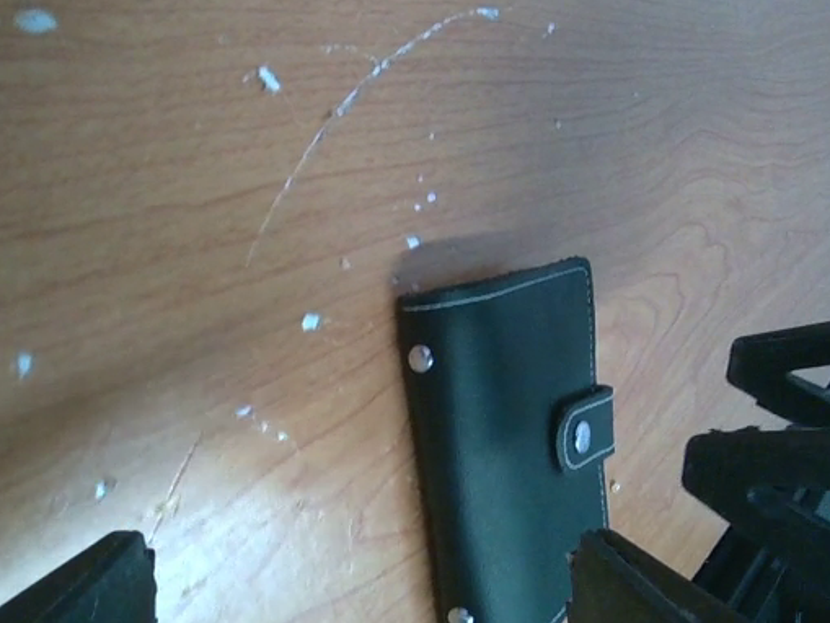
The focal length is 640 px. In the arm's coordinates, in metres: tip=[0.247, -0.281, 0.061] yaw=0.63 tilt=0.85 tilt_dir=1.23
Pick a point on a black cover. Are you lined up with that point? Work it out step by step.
Black cover: at (498, 405)
Spot straight below the gripper: (194, 508)
Gap right in the picture ≈ 0.080 m
Gap up in the picture ≈ 0.017 m
Picture right, in the arm's axes = (cos(yaw), sin(yaw)) = (cos(0.63), sin(0.63)) = (0.808, 0.589)
Picture up, in the arm's axes = (-sin(yaw), cos(yaw)) = (-0.589, 0.808)
Move = gap right × picture right + gap up × picture up = 0.080 × (0.808, 0.589) + 0.017 × (-0.589, 0.808) = (0.055, 0.061) m
New position = tip + move = (0.247, -0.281) + (0.055, 0.061) = (0.302, -0.220) m
Length of the move = √(0.055² + 0.061²) = 0.082 m
Lined up (within 0.02 m)? 0.082 ≥ 0.02, so no
